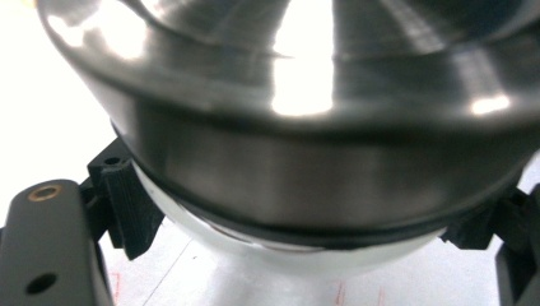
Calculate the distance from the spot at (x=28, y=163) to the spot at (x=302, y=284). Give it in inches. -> 8.3 inches
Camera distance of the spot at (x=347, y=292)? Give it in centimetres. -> 15.9 centimetres
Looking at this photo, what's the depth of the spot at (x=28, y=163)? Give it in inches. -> 7.8 inches
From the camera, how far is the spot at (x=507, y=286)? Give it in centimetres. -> 6.3 centimetres
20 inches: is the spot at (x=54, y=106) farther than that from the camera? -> no
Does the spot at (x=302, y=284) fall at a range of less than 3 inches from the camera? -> no
